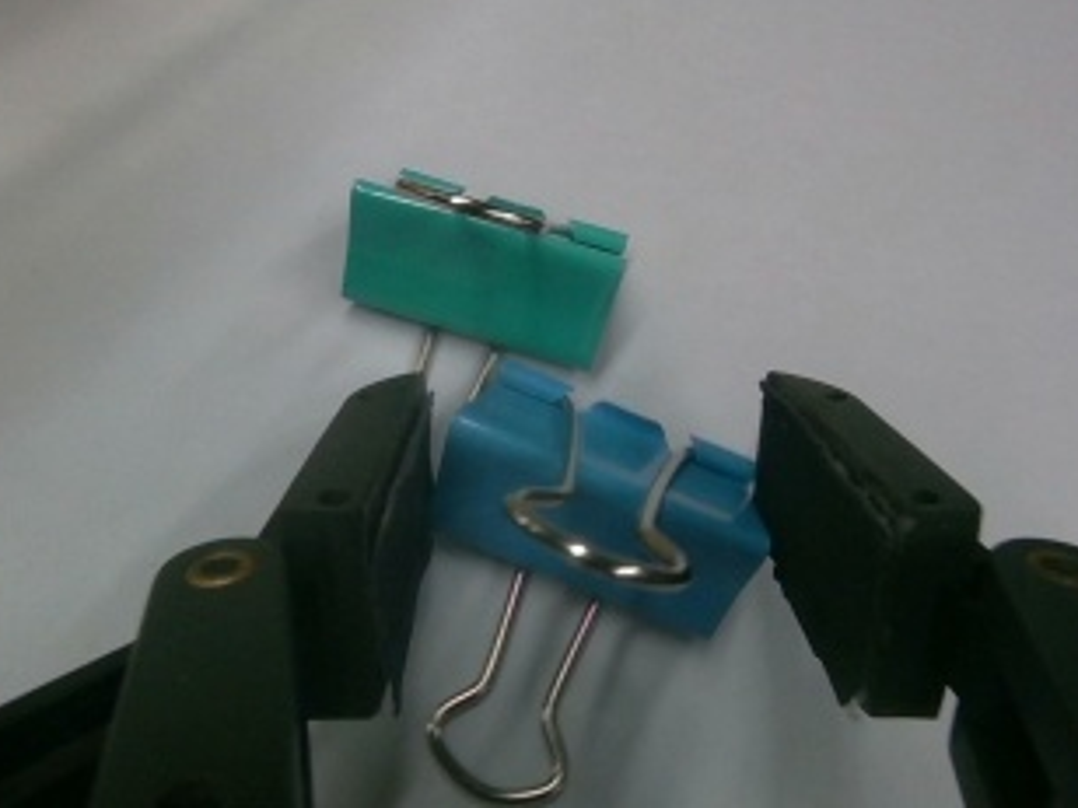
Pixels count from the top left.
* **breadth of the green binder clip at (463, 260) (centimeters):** 2.1
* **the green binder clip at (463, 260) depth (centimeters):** 11.6
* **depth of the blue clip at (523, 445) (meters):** 0.089
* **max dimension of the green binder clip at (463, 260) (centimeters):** 4.1
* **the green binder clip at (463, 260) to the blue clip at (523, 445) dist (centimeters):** 3.9
